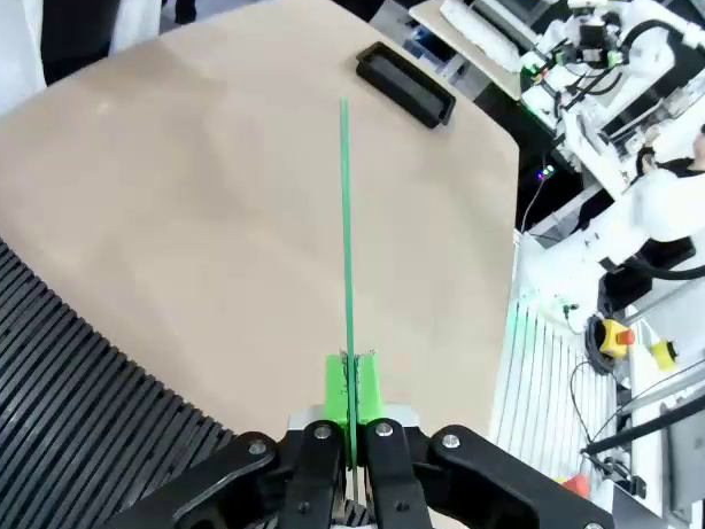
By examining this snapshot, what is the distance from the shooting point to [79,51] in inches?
15.88

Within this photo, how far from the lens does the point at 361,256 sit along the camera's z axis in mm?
433

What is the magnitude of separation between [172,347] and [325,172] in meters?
0.272

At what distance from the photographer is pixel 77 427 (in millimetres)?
201

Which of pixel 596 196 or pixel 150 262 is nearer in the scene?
pixel 150 262

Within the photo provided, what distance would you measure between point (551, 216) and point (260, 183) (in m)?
2.248

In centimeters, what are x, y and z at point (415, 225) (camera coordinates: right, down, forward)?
(7.7, -4.8, 50.8)

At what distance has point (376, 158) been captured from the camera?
54.0 centimetres

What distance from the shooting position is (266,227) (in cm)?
38.9

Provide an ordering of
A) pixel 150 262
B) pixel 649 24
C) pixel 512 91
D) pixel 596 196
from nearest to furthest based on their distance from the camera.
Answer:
pixel 150 262 < pixel 649 24 < pixel 512 91 < pixel 596 196

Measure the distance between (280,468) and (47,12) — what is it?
0.530 m

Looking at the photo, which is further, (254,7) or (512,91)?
(512,91)

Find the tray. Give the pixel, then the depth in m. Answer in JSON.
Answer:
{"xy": [405, 84], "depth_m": 0.701}

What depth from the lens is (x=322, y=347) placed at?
35.0 centimetres

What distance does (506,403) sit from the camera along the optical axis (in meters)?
0.644

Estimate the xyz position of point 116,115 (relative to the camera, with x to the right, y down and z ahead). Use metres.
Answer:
(-0.241, -0.153, 0.360)

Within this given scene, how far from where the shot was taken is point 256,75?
1.674ft

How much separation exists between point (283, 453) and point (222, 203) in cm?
31.1

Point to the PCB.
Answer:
(346, 250)
